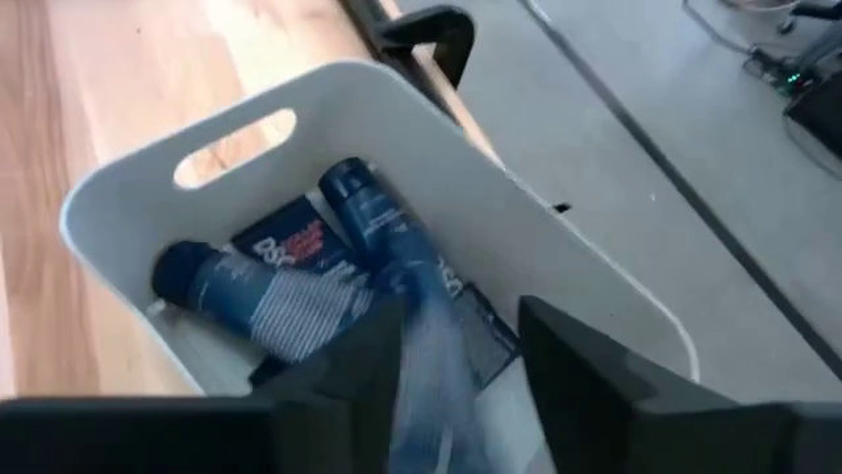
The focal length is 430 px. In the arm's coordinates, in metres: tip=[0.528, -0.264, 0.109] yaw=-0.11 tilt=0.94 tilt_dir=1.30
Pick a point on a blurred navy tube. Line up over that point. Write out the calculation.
Blurred navy tube: pixel (428, 348)
Where the gripper would land: (393, 401)
Offset right in the picture ≈ 0.009 m
Offset up in the picture ≈ 0.014 m
Picture right, in the arm's axes = (cos(yaw), sin(yaw)) = (cos(-0.11), sin(-0.11)) = (0.994, -0.110)
Picture up, in the arm's axes = (-sin(yaw), cos(yaw)) = (0.110, 0.994)
Move = offset right × picture right + offset up × picture up = 0.009 × (0.994, -0.110) + 0.014 × (0.110, 0.994) = (0.010, 0.013) m
Goal = tip + move = (0.528, -0.264) + (0.010, 0.013) = (0.538, -0.251) m
Distance to move = √(0.010² + 0.013²) = 0.016 m
Lined up before the move (within 0.02 m)? 0.016 < 0.02, so yes
